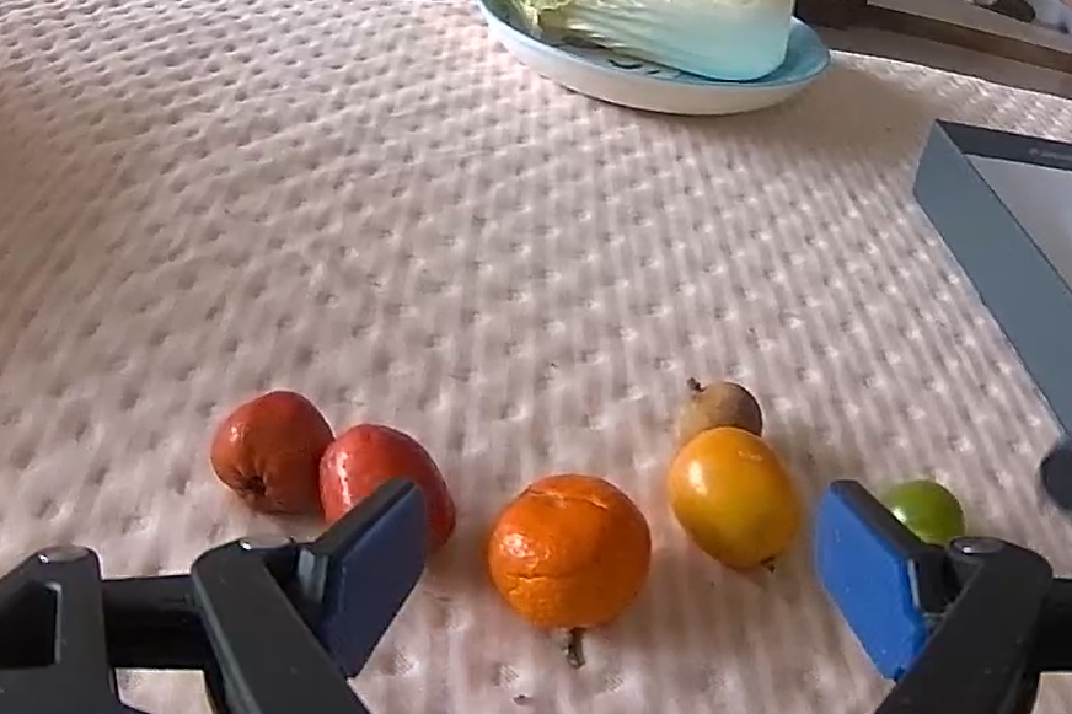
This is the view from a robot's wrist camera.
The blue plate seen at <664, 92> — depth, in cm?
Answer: 44.7 cm
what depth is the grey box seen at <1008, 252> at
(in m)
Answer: 0.357 m
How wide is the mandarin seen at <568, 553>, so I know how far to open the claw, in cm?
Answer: 3.8 cm
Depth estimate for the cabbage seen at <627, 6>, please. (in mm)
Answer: 479 mm
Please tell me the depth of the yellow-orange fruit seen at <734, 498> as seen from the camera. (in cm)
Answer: 23.0 cm
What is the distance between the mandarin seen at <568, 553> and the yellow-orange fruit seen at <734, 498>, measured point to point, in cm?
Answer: 5.0 cm
